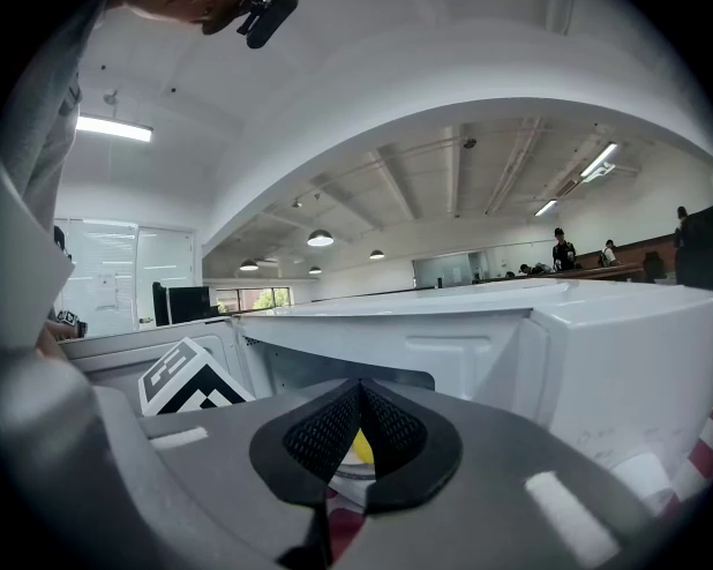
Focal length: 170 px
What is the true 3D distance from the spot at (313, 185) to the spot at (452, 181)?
3029 millimetres.
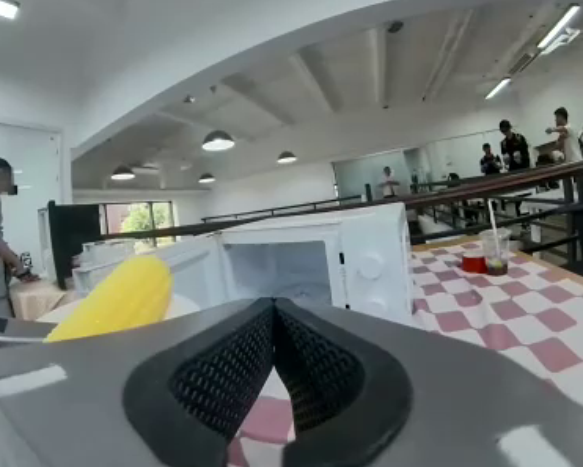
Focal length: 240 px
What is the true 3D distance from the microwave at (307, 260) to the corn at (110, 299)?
643 millimetres.
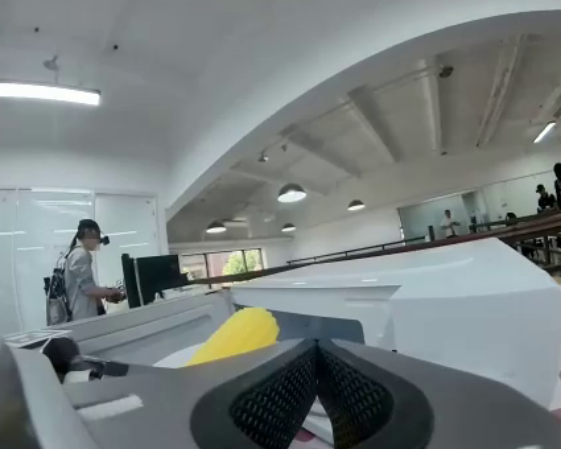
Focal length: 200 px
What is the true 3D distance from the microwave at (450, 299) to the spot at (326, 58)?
1653 millimetres.
